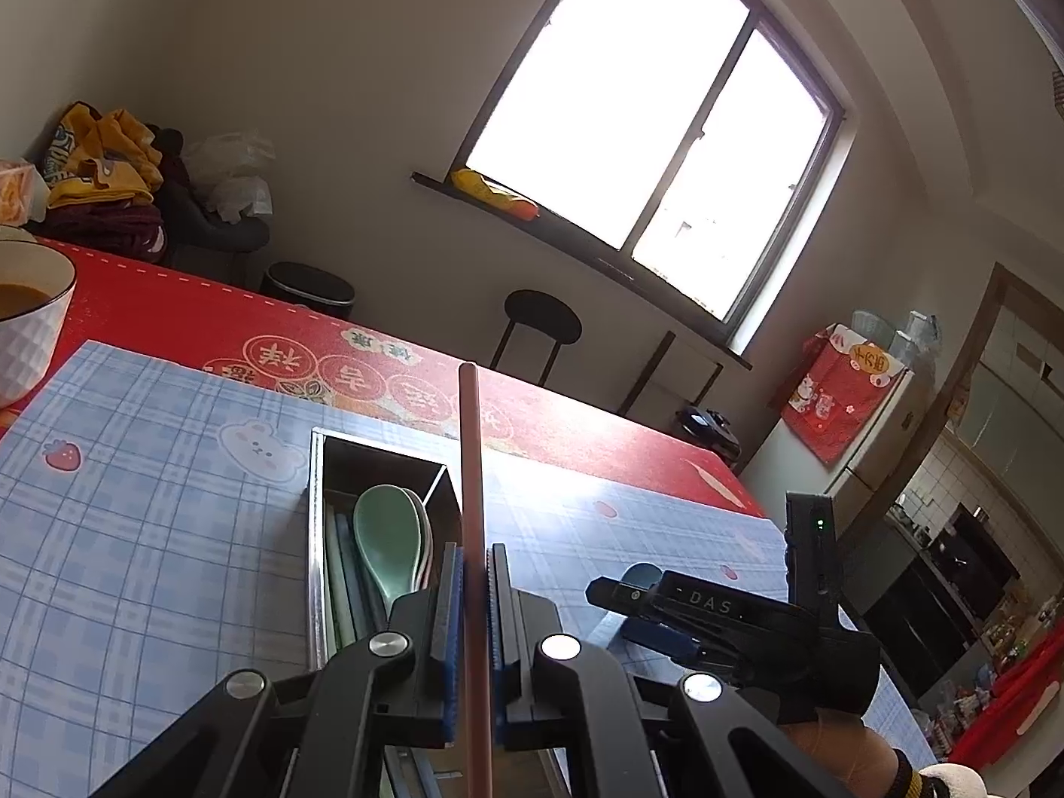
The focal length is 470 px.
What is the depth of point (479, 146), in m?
1.17
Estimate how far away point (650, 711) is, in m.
0.07
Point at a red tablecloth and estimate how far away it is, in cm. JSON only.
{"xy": [173, 311], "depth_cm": 37.1}
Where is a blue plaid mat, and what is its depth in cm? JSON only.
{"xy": [98, 538], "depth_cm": 17.1}
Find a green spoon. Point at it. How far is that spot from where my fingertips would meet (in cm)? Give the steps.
Where the fingertips would meet: at (470, 557), depth ≈ 13.1 cm
Green spoon: at (388, 538), depth ≈ 24.7 cm
Forward = object depth − fingertip depth = 24.7 − 13.1 = 11.6 cm
Right of the fingertips ≈ -4.5 cm
Down from the fingertips ≈ 2.1 cm
Total distance = √(forward² + right² + down²) = √(11.6² + (-4.5)² + 2.1²) = 12.6 cm
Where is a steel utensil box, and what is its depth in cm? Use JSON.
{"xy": [319, 538], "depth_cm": 20.2}
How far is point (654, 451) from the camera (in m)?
0.68
